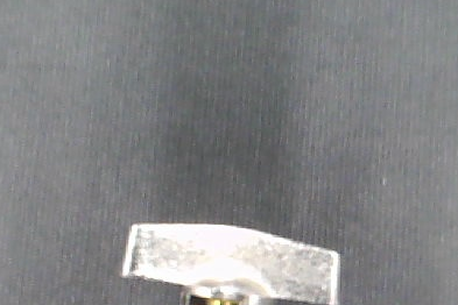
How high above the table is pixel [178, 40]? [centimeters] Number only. 0.0
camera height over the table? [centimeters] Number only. 24.5
